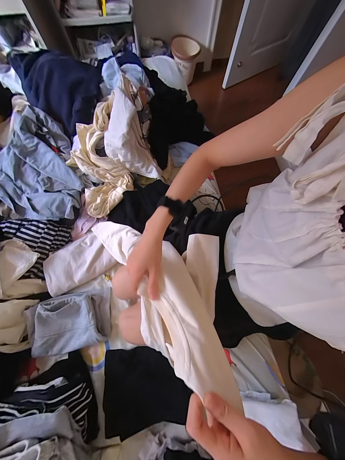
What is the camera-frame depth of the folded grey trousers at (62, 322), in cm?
48.2
